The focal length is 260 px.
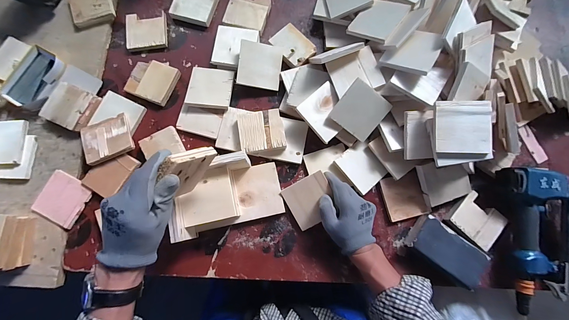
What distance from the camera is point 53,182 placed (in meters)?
0.501

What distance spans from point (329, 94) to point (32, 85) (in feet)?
2.029

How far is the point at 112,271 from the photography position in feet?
1.058

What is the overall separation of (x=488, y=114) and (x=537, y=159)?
238 mm

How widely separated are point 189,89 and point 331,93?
29.5 cm

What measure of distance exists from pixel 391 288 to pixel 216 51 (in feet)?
1.837

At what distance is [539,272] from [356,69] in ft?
1.655

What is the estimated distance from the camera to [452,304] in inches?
21.20

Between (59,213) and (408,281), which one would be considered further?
(59,213)

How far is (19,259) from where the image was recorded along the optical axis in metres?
0.464

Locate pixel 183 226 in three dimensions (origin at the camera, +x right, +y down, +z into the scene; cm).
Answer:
(-17.2, 11.2, 43.5)

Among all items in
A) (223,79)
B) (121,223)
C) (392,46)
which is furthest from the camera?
(223,79)

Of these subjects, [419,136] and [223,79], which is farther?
[223,79]

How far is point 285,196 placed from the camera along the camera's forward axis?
50.5cm

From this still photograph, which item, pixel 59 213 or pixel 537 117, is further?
pixel 537 117

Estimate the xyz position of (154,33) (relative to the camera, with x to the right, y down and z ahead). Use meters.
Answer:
(-0.292, -0.283, 0.577)

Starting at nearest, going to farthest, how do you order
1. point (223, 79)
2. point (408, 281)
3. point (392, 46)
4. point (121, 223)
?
point (121, 223)
point (408, 281)
point (392, 46)
point (223, 79)

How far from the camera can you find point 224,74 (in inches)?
21.91

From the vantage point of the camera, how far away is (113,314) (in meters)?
0.314

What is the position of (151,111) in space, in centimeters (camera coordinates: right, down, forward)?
(-28.9, -10.6, 55.8)

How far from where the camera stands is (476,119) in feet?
1.436

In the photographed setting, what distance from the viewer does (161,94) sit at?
0.547 meters

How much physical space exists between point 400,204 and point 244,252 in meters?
0.325
